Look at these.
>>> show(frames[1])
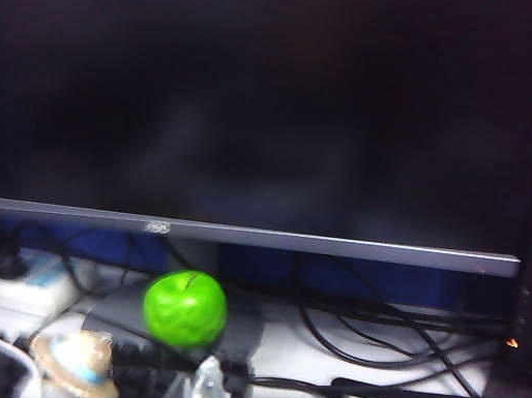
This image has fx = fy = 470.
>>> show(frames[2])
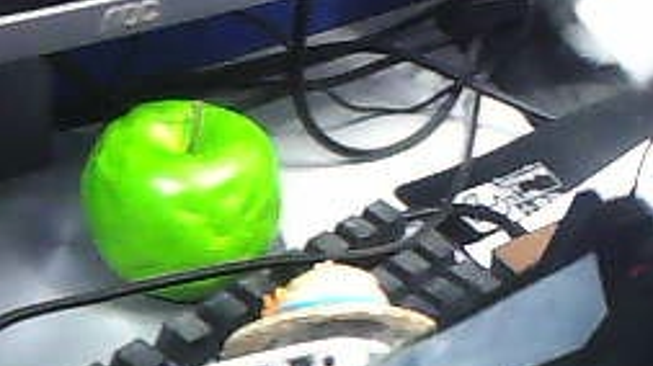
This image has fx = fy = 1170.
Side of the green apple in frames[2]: left.
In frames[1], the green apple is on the left.
